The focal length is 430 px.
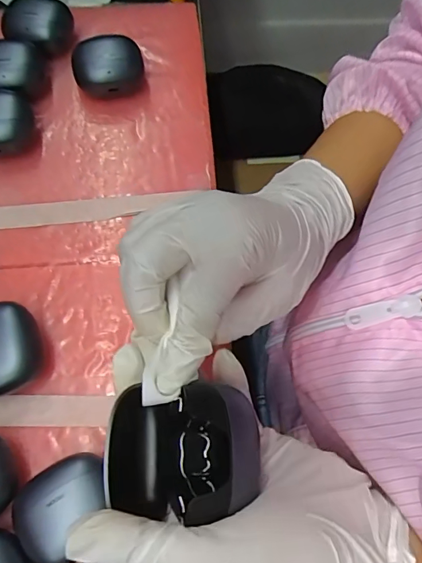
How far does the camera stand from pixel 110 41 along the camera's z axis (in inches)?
13.69

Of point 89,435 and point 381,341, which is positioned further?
point 89,435

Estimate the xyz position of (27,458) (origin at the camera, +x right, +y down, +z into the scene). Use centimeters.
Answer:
(-11.3, 10.9, 25.8)

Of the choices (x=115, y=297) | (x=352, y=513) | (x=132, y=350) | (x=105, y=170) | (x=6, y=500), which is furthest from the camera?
(x=105, y=170)

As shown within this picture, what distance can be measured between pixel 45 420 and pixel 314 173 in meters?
0.227

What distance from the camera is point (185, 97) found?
0.373 meters

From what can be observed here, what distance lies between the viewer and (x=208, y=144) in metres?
0.357

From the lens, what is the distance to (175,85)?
1.234ft

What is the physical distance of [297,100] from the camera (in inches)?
23.46

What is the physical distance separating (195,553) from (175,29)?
42.2 cm

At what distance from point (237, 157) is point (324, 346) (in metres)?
0.433

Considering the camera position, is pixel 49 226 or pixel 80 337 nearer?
pixel 80 337

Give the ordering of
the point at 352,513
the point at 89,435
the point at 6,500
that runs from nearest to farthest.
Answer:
the point at 352,513 < the point at 6,500 < the point at 89,435

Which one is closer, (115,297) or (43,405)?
(43,405)

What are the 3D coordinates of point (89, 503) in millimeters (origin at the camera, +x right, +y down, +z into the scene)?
(-65, 118, 223)

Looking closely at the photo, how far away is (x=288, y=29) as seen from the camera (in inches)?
37.60

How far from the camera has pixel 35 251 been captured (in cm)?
31.2

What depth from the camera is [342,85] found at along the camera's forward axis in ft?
1.029

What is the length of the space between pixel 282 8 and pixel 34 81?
0.742 metres

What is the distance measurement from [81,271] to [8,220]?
0.228 ft

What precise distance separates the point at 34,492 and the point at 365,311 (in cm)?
20.0

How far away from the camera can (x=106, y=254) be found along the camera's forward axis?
12.33 inches

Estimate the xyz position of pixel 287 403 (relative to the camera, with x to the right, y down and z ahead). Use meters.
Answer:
(0.061, 0.097, 0.338)
